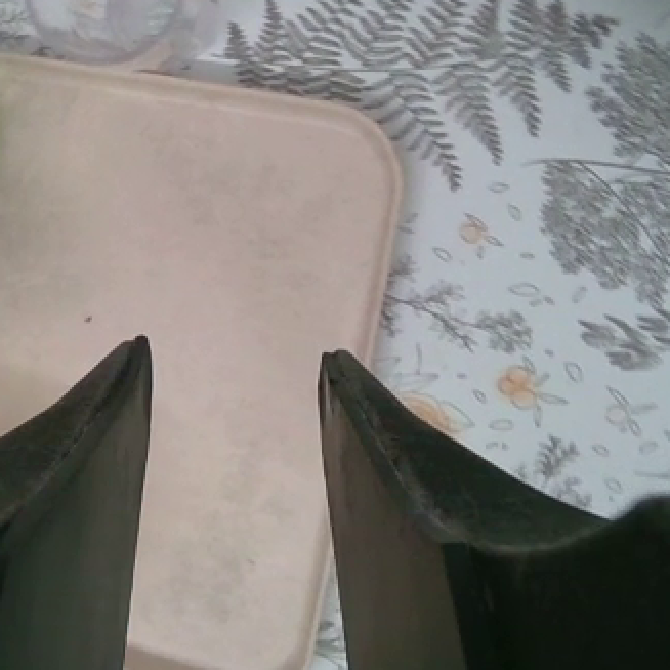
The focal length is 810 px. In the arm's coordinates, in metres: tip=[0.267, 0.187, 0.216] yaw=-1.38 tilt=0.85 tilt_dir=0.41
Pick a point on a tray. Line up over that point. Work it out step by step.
Tray: at (197, 224)
Where the gripper would land: (354, 286)
Offset right in the image ≈ -0.068 m
Offset up in the image ≈ 0.026 m
Image right, in the arm's axes = (cos(yaw), sin(yaw)) = (cos(-1.38), sin(-1.38)) = (0.190, -0.982)
Image up, in the arm's axes = (-sin(yaw), cos(yaw)) = (0.982, 0.190)
Move = offset right · image right + offset up · image up = -0.068 · (0.190, -0.982) + 0.026 · (0.982, 0.190) = (0.013, 0.072) m
Target = tip + move = (0.267, 0.187) + (0.013, 0.072) = (0.280, 0.259) m
Distance to move = √(0.013² + 0.072²) = 0.073 m
Lined up before the move (within 0.02 m)? 0.073 ≥ 0.02, so no
